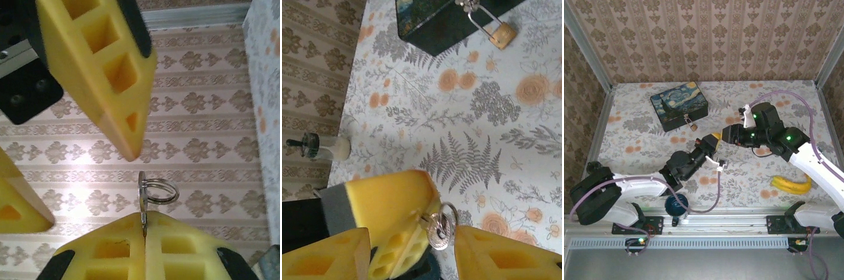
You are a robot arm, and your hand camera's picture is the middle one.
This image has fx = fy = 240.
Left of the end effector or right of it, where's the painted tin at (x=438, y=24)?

right

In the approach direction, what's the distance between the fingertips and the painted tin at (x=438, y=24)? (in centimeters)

34.1 cm

